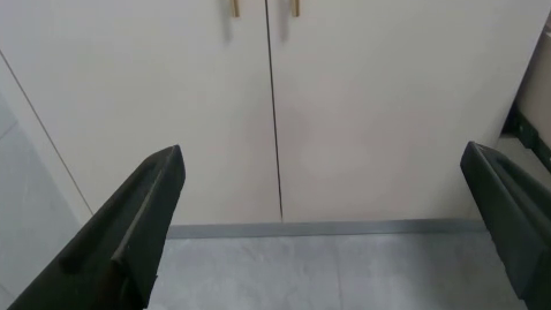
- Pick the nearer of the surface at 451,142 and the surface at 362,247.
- the surface at 451,142
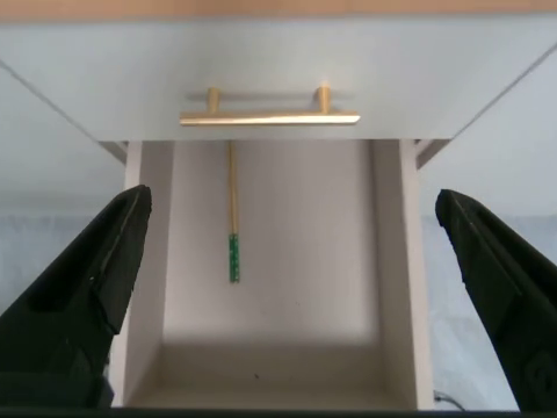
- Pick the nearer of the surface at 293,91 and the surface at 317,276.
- the surface at 293,91
